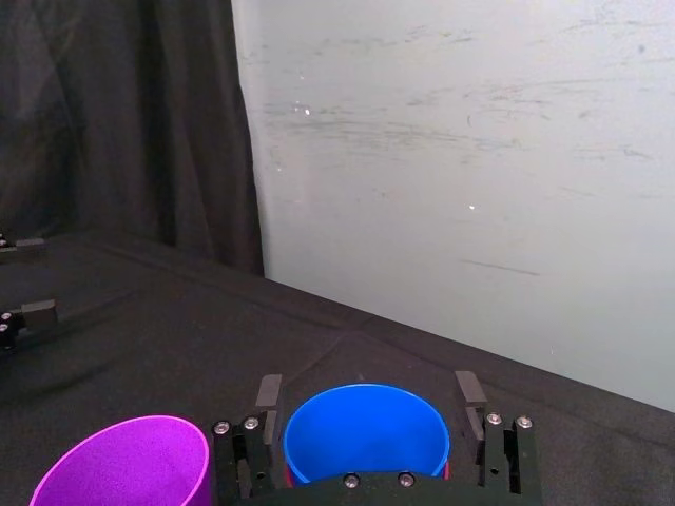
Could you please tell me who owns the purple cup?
Sorry, the photo can't show that.
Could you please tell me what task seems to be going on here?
The robot seems to be handling or stacking colored cups.
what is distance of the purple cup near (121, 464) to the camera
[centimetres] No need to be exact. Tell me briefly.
Approximately 19 cm.
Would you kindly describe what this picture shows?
A black gripper is positioned around a blue cup with a bit of red beneath it, beside a purple cup, on a surface covered in black cloth with a gray wall and a dark curtain behind.
